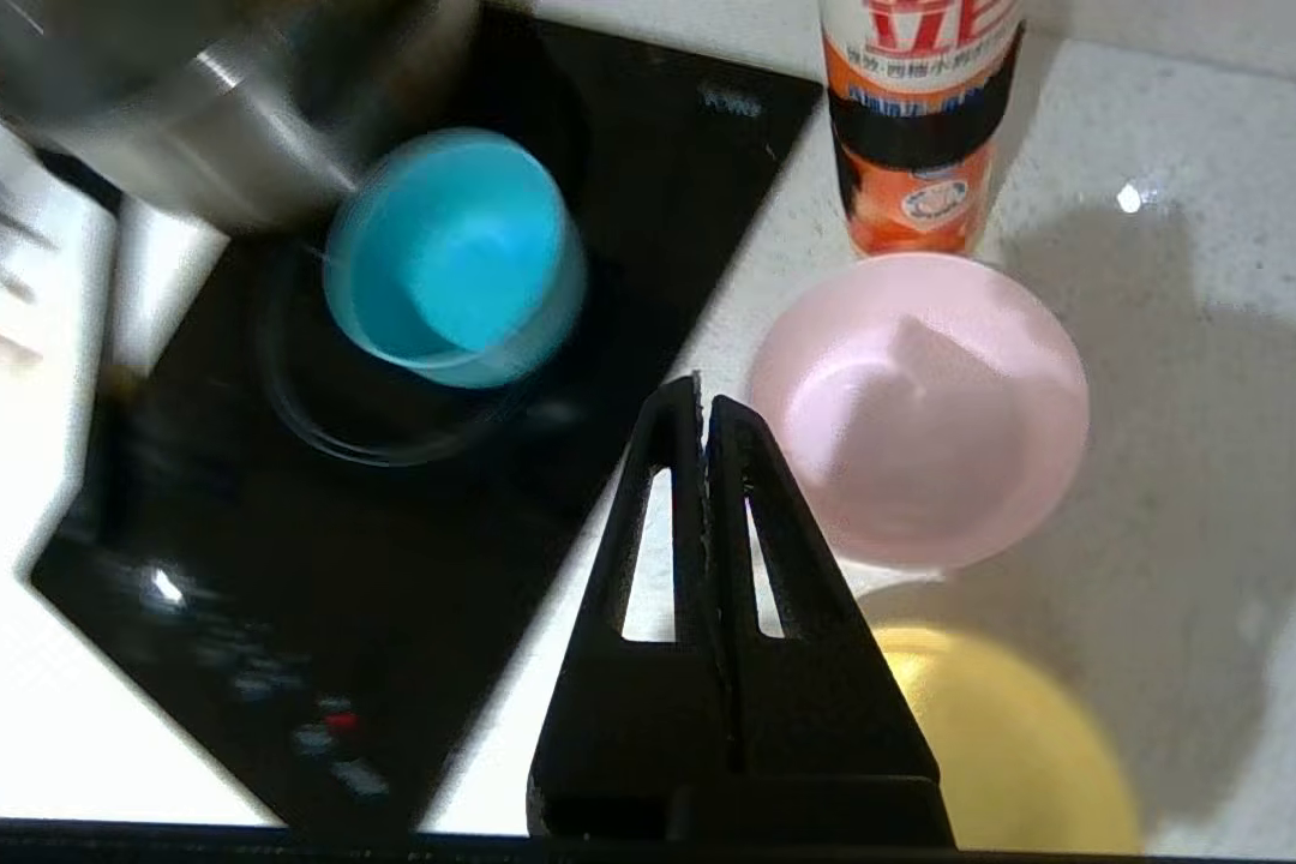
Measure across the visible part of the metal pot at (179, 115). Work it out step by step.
True size ≈ 20.4 cm
Endpoints: (3, 115), (431, 115)
Apparent size = 431 - 3 = 428 px
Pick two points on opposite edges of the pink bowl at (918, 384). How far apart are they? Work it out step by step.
True size ≈ 12.7 cm
Endpoints: (851, 267), (1009, 545)
Apparent size = √((1009 - 851)² + (545 - 267)²) = 320 px
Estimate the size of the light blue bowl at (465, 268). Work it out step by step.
True size ≈ 12.4 cm
Endpoints: (364, 183), (558, 346)
Apparent size = √((558 - 364)² + (346 - 183)²) = 253 px
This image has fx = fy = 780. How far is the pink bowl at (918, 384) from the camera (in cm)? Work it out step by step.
Distance = focal length · true size / apparent size = 780 · 12.7 / 320 = 31.0 cm
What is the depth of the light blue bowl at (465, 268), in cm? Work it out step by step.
Distance = focal length · true size / apparent size = 780 · 12.4 / 253 = 38.2 cm
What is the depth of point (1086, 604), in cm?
28.8
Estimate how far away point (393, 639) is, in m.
0.366
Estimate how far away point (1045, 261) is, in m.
0.324
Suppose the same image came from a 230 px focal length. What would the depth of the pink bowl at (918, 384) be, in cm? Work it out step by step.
Distance = focal length · true size / apparent size = 230 · 12.7 / 320 = 9.1 cm
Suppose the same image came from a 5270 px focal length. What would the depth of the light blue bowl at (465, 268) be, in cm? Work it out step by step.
Distance = focal length · true size / apparent size = 5270 · 12.4 / 253 = 258.3 cm
